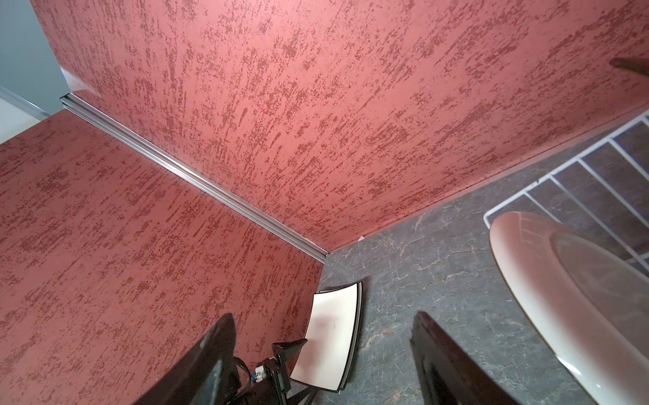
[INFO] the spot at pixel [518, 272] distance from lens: 15.6 cm
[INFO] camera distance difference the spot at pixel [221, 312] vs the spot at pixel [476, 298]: 32.3 cm
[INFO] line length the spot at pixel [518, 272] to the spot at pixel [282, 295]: 74.4 cm
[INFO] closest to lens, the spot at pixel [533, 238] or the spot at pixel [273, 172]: the spot at pixel [533, 238]
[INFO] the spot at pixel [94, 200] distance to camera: 62.6 cm
